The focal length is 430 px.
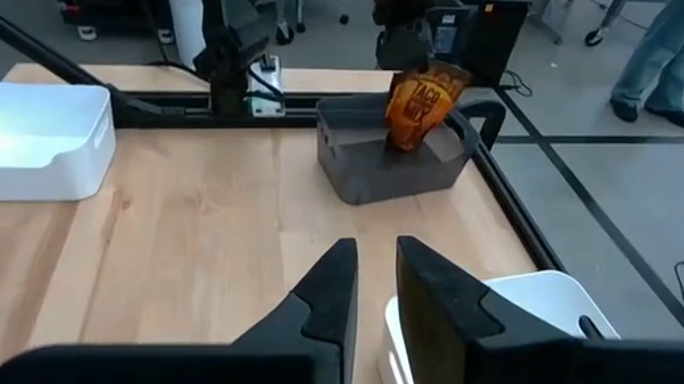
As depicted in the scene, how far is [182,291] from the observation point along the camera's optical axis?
0.44 metres

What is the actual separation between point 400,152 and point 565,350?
54.2 centimetres

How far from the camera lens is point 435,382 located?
0.08 m

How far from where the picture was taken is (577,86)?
9.118ft

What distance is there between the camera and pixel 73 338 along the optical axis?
0.39 m

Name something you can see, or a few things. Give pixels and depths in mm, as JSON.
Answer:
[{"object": "orange packet", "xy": [422, 109], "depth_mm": 535}, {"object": "dark bin", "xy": [390, 152], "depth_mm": 572}]

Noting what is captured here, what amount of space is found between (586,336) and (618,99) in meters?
2.68

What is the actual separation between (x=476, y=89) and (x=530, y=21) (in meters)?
1.45

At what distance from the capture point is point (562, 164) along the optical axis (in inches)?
83.23

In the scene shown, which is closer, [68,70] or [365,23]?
[68,70]

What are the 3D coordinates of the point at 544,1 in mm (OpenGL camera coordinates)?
(1683, 1586, -3564)

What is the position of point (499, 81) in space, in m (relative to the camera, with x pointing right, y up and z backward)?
(0.951, 0.672, -2.610)

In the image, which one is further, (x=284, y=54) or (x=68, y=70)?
(x=284, y=54)

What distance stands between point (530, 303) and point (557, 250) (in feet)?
4.69

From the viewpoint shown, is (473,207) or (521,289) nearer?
(521,289)

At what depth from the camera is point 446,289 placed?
3.08 inches

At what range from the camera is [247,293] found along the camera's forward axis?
1.463ft

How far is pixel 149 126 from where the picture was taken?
24.36 inches
